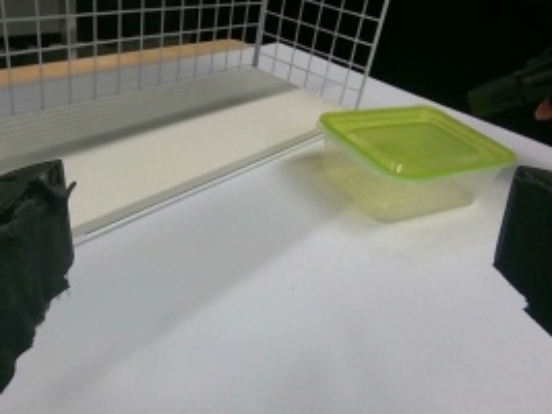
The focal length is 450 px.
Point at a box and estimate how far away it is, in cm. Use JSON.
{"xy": [410, 162], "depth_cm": 33.0}
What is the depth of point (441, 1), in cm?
76.5
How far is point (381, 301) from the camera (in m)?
0.273
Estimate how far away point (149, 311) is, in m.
0.241
